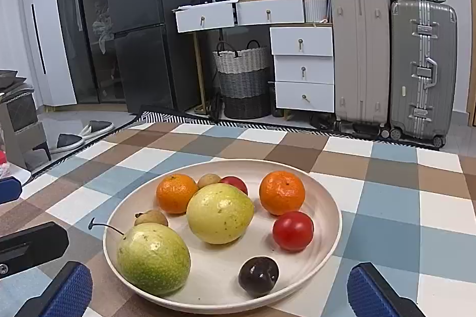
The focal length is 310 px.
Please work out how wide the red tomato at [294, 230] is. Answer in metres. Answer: 0.033 metres
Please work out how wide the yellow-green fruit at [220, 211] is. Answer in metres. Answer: 0.050 metres
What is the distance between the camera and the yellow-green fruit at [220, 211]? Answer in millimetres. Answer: 240 millimetres
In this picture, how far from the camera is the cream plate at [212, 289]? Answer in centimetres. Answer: 22.2 centimetres
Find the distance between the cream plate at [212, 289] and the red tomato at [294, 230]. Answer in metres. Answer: 0.078 metres
